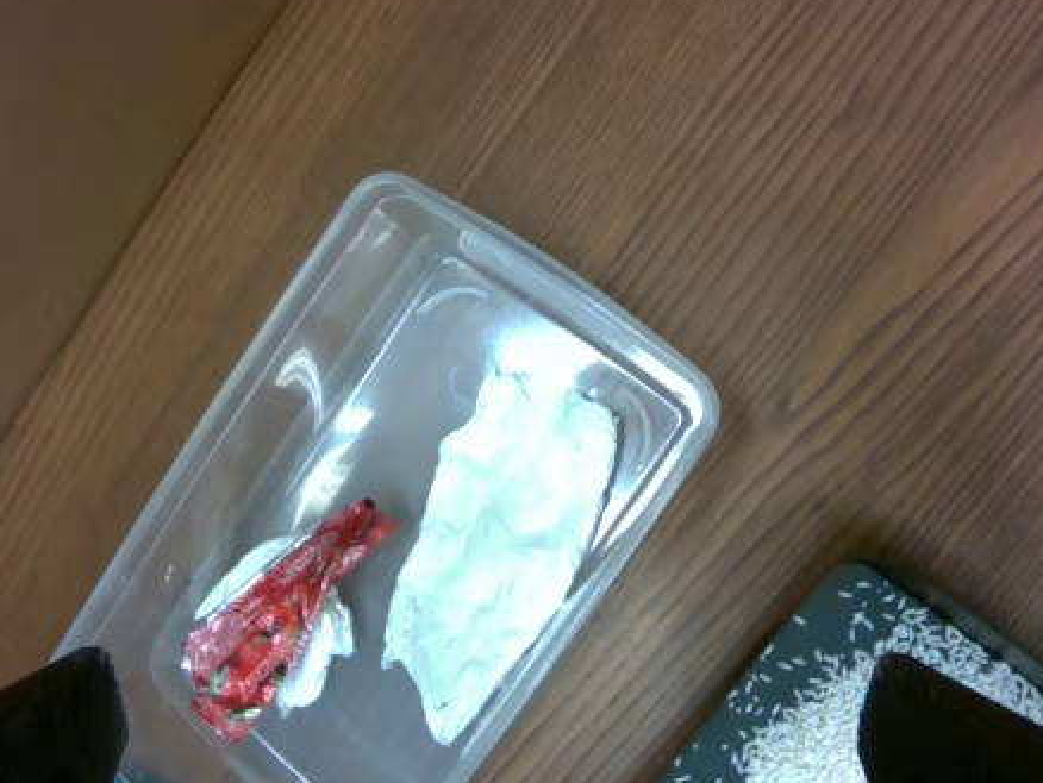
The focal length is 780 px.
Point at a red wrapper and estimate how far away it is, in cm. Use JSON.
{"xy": [244, 650], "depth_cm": 40.1}
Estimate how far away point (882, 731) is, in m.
0.091
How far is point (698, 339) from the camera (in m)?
0.396
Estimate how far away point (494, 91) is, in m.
0.433
